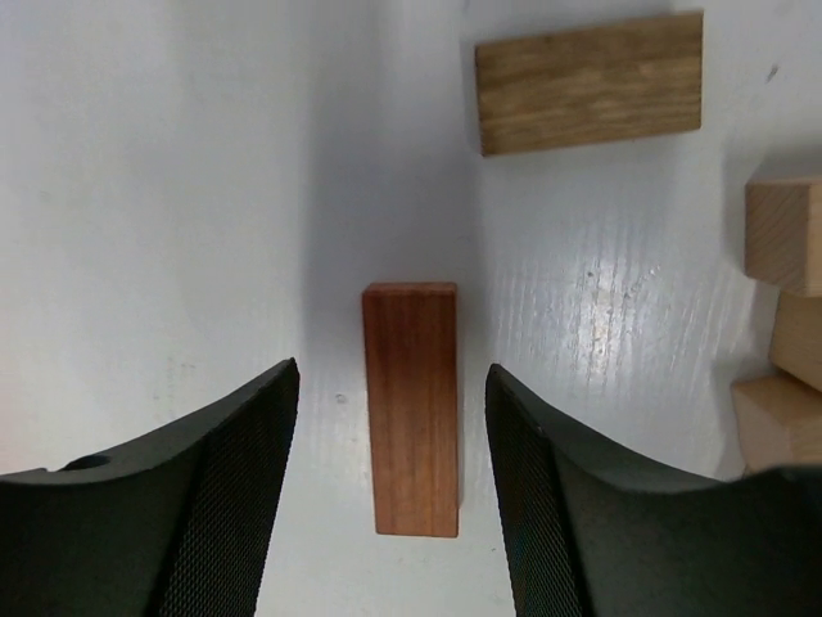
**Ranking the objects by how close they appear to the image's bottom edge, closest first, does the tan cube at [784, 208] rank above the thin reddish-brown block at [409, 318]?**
No

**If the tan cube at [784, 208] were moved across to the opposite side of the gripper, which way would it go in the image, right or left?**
Left

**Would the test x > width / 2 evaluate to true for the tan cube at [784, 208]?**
Yes

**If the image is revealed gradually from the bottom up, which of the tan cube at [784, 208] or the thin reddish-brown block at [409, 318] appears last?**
The tan cube

